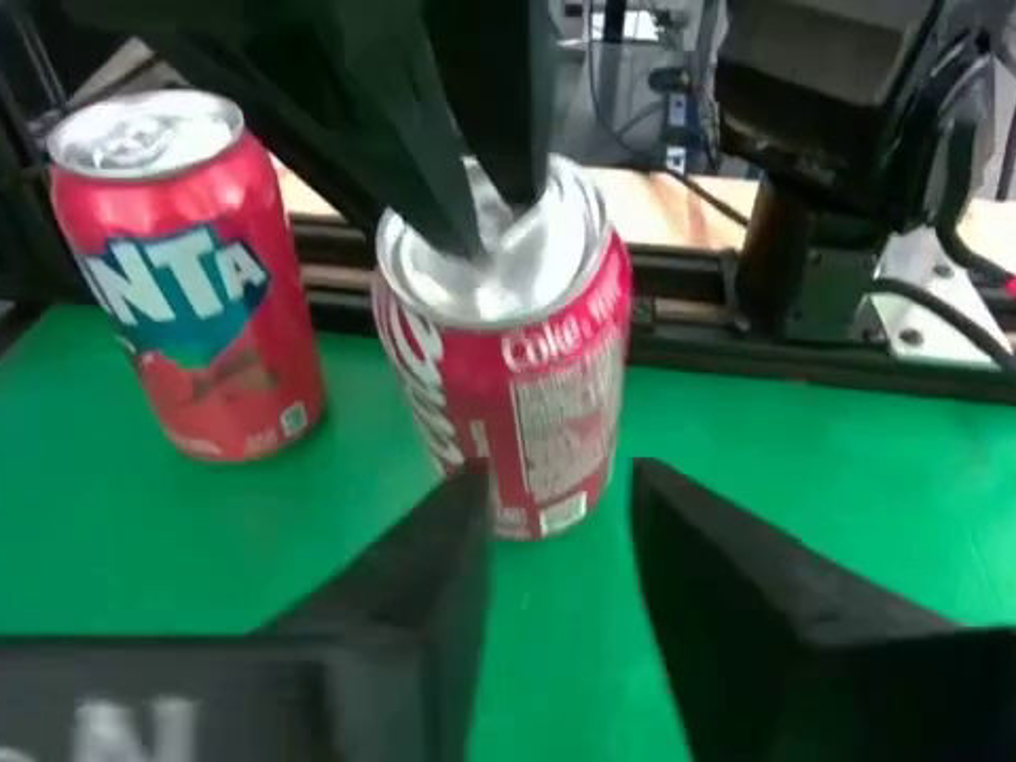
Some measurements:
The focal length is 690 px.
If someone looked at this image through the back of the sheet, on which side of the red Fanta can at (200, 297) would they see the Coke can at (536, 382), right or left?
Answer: Left
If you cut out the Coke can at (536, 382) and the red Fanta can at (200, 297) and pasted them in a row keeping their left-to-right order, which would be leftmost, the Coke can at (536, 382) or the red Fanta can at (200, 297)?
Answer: The red Fanta can
